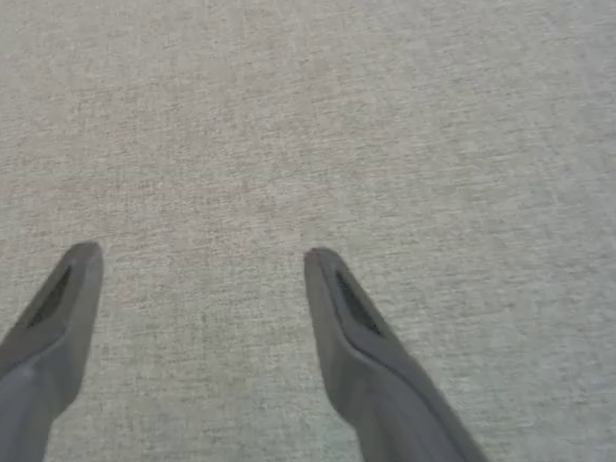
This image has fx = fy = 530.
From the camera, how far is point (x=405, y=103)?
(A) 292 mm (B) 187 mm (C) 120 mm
B
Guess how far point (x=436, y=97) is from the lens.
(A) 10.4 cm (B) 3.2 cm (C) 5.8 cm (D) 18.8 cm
D
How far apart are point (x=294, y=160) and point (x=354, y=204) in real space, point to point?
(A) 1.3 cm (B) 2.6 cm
B
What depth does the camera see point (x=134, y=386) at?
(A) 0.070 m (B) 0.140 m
B
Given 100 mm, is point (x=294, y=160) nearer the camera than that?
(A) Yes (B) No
B
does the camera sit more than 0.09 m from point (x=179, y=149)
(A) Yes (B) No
A
